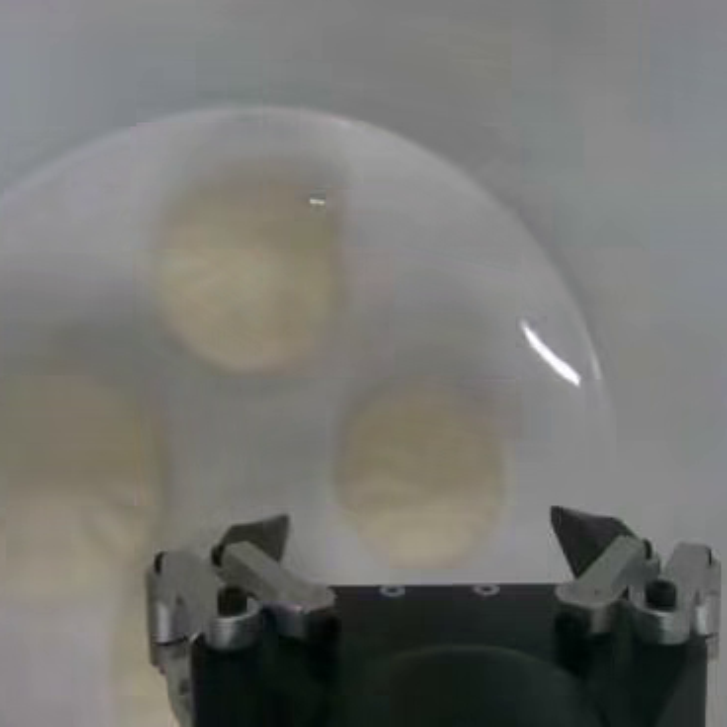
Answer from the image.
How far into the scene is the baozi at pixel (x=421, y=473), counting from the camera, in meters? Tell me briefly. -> The baozi at pixel (x=421, y=473) appears at a camera distance of 0.319 meters.
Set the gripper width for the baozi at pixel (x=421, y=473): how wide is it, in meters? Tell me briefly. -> The baozi at pixel (x=421, y=473) has a width of 0.085 meters.
